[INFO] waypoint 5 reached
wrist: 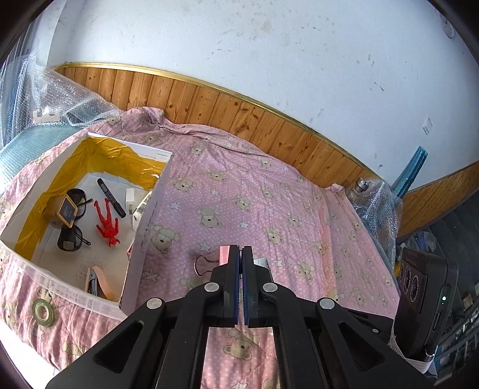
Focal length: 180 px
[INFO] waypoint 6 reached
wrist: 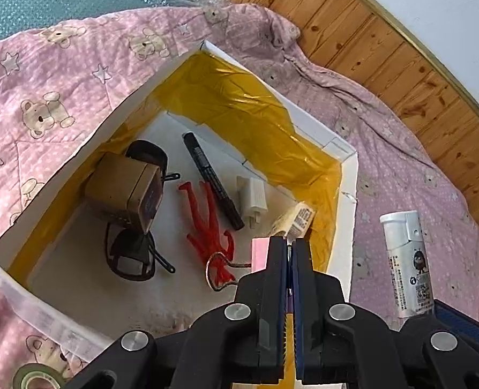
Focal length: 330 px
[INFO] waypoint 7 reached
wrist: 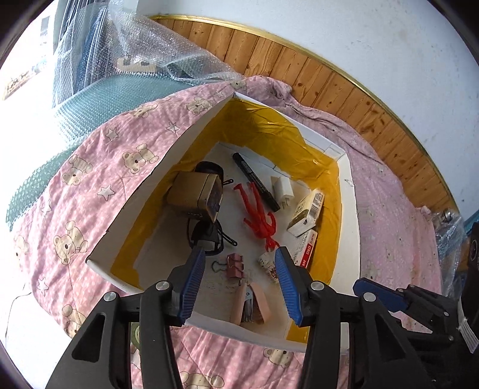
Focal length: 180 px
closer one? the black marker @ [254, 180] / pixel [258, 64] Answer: The black marker @ [254, 180]
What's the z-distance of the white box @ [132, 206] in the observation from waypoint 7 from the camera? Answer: 13.4 centimetres
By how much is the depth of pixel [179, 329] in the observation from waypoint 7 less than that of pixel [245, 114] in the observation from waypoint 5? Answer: 47.5 centimetres
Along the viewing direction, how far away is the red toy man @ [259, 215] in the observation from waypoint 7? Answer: 28.5 centimetres
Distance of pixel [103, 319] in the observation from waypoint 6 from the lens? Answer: 25.3 centimetres
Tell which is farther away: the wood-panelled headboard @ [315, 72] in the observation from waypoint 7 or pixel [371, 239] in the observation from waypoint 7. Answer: The wood-panelled headboard @ [315, 72] in the observation from waypoint 7
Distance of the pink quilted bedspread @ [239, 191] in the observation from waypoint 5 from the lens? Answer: 56.0 centimetres
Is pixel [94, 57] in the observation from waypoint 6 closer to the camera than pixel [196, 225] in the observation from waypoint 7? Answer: No
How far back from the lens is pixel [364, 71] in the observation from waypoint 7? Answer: 38.1 centimetres
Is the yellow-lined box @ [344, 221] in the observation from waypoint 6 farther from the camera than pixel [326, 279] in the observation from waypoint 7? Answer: Yes
